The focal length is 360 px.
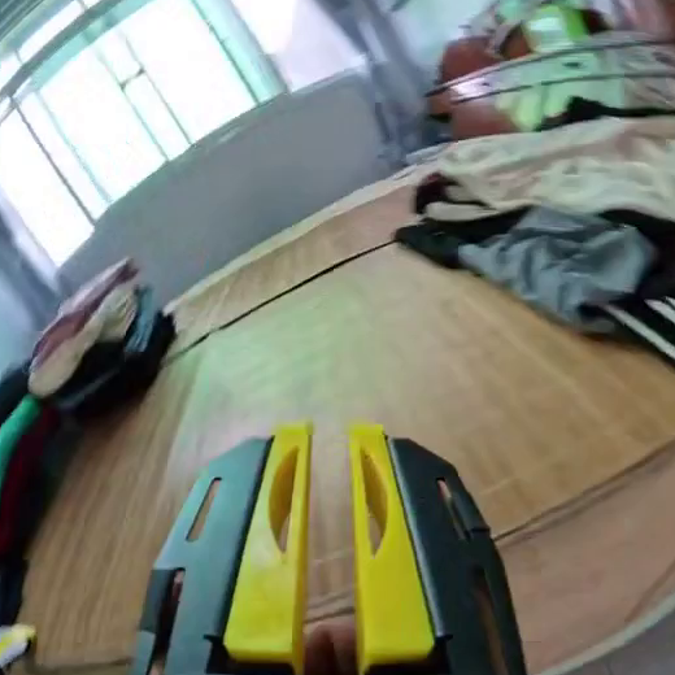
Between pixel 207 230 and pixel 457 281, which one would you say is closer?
pixel 457 281

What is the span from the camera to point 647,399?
0.239 m

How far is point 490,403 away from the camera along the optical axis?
1.029ft

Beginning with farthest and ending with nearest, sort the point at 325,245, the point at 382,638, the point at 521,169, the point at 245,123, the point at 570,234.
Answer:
the point at 245,123 > the point at 325,245 > the point at 521,169 > the point at 570,234 > the point at 382,638

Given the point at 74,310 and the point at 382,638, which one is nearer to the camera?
the point at 382,638

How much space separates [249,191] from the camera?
86.38 inches

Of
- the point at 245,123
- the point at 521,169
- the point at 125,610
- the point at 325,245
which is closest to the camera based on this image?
the point at 125,610

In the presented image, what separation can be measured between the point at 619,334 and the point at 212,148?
2.367 m

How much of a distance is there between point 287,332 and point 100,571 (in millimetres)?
480

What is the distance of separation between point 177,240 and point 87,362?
166.8 centimetres

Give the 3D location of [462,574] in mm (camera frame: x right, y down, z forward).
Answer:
(27, 47, 62)

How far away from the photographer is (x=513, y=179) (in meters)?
0.596

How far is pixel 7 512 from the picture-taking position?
1.722ft

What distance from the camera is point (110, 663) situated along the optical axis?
0.725ft

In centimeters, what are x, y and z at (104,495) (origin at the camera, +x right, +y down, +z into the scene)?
(-39.3, 23.8, 49.1)

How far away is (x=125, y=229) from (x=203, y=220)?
542mm

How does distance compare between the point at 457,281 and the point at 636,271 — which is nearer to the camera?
the point at 636,271

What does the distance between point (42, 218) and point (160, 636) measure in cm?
306.5

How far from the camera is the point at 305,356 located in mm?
544

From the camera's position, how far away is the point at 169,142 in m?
2.100

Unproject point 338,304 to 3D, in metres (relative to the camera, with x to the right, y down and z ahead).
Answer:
(0.001, -0.059, 0.652)

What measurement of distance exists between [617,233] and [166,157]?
2.485 metres

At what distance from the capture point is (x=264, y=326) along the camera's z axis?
0.733 metres
